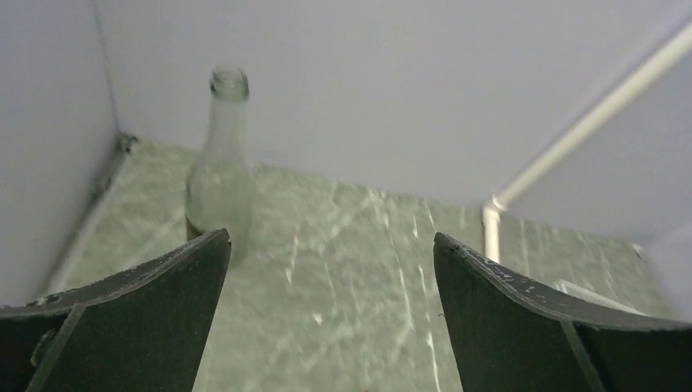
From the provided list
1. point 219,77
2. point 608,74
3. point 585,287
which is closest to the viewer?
point 219,77

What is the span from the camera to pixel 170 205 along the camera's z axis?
1.767 feet

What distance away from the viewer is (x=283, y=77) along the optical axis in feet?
1.711

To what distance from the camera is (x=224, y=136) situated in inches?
13.28

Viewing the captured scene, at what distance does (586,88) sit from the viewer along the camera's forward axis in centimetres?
52.9

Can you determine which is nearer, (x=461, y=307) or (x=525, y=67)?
(x=461, y=307)

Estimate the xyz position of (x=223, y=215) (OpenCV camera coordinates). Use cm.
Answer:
(-14.4, 2.0, 41.5)

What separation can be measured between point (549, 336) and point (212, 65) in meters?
0.543

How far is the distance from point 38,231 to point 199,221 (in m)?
0.189

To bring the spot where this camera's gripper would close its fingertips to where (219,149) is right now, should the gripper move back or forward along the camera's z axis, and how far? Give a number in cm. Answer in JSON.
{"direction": "forward", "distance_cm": 20.1}

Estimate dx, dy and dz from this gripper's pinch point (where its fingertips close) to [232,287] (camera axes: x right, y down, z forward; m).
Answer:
(-0.153, 0.108, 0.344)

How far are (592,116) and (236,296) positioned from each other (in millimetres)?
595

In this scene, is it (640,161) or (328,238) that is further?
(640,161)

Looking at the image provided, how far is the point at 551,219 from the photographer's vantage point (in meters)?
0.787

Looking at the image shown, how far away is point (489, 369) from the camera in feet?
0.298

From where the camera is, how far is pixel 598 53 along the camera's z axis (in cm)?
48.7

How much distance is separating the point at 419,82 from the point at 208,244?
471mm

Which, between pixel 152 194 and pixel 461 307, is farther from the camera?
pixel 152 194

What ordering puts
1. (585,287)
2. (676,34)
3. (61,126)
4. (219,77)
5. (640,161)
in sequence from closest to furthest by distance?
1. (219,77)
2. (61,126)
3. (676,34)
4. (640,161)
5. (585,287)

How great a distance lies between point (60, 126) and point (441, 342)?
59.3 centimetres

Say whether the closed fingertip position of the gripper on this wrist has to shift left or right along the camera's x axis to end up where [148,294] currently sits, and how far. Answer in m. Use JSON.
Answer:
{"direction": "left", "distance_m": 0.044}

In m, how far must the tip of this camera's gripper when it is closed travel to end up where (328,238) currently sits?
0.446

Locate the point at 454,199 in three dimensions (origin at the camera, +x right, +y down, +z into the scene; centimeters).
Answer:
(22.9, 0.3, 73.4)

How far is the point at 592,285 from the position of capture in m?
0.726

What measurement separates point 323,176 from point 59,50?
1.370 feet

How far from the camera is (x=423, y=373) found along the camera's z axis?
50.5 centimetres

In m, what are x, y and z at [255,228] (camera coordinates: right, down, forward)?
(-0.143, 0.048, 0.562)
